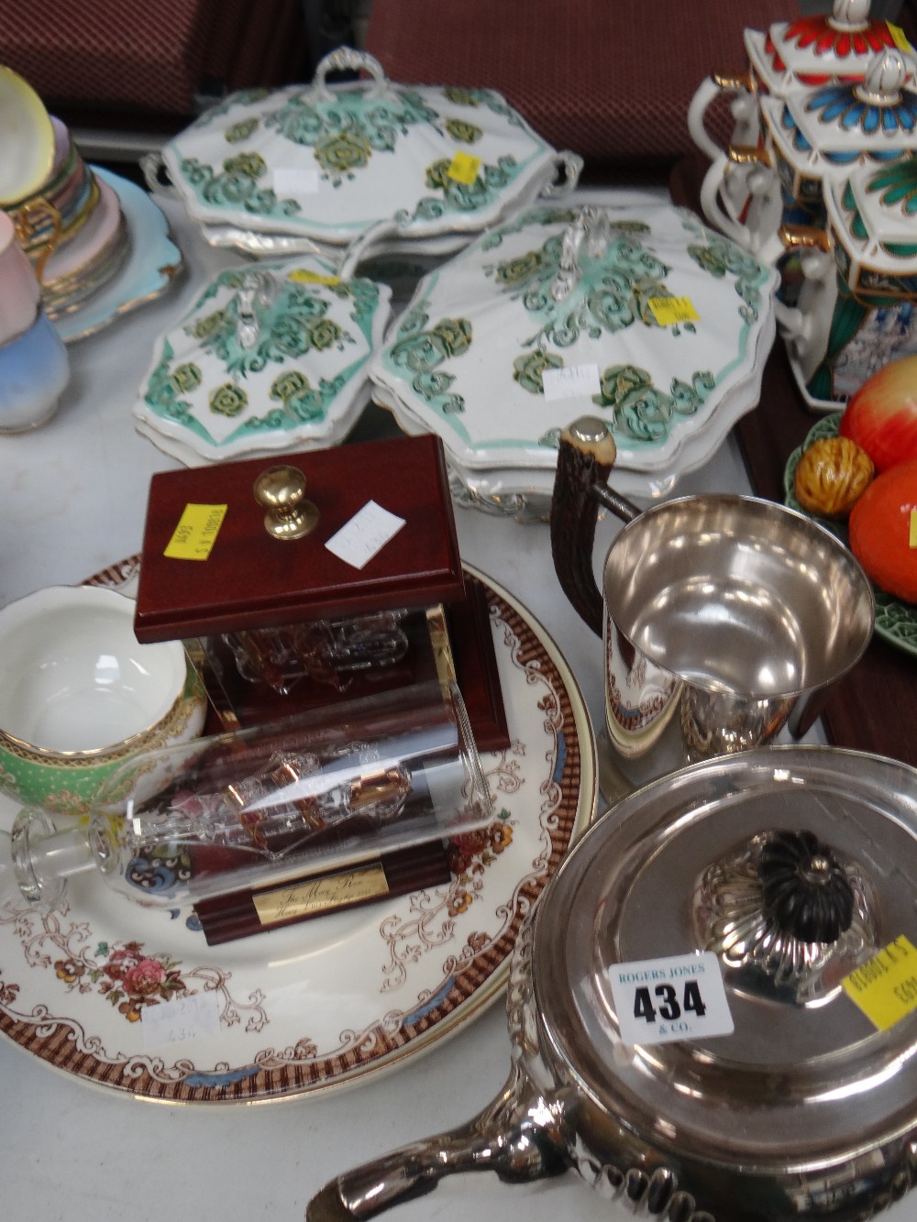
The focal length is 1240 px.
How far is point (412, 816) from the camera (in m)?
0.555
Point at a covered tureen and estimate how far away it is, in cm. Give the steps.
Location: (359, 161)
Edges: (154, 180), (572, 154)
Size in pixels = sqrt((572 - 154)^2 + (180 - 154)^2) = 419 px
Actual size ≈ 26.1 cm
Depth = focal length * actual size / size in pixels = 1240 * 26.1 / 419 = 77.2 cm
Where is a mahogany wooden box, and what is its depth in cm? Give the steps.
Location: (318, 579)
Edges: (146, 550), (483, 605)
Size in pixels = sqrt((483 - 146)^2 + (605 - 550)^2) = 341 px
Actual size ≈ 15.1 cm
Depth = focal length * actual size / size in pixels = 1240 * 15.1 / 341 = 54.9 cm
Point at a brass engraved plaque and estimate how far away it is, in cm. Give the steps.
Location: (321, 894)
Edges: (256, 910), (385, 877)
Size in pixels = sqrt((385 - 256)^2 + (910 - 877)^2) = 133 px
Actual size ≈ 5.9 cm
Depth = focal length * actual size / size in pixels = 1240 * 5.9 / 133 = 55.0 cm
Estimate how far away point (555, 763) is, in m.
0.578
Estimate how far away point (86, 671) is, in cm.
63.4
